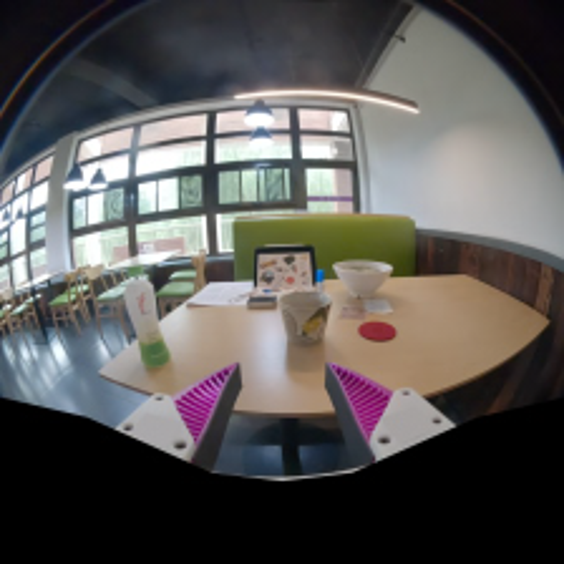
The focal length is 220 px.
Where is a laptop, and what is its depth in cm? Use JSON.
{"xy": [285, 265], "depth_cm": 86.1}
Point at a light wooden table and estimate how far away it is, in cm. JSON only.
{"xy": [441, 323], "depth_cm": 41.9}
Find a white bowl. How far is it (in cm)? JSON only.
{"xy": [363, 278], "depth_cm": 60.4}
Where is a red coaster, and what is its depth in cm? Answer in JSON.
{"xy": [378, 331], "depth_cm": 43.0}
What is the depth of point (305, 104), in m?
2.665
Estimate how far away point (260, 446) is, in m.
0.856
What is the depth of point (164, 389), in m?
0.277
